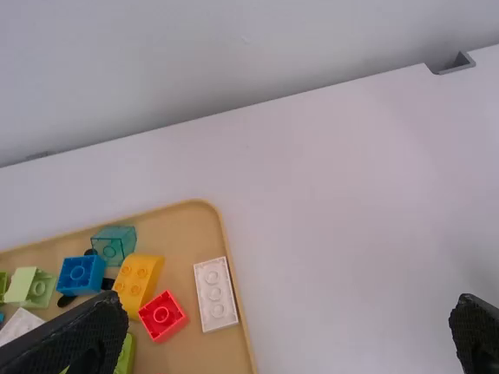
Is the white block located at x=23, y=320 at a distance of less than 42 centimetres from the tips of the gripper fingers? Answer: yes
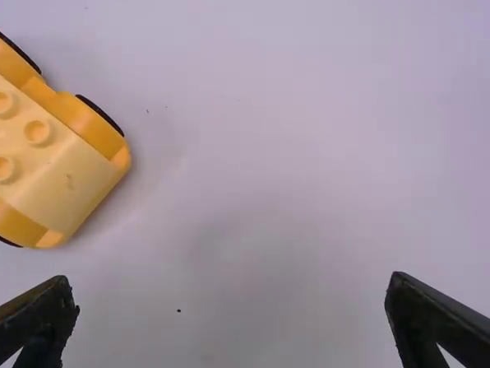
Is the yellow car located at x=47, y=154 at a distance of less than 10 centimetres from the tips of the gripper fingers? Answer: yes
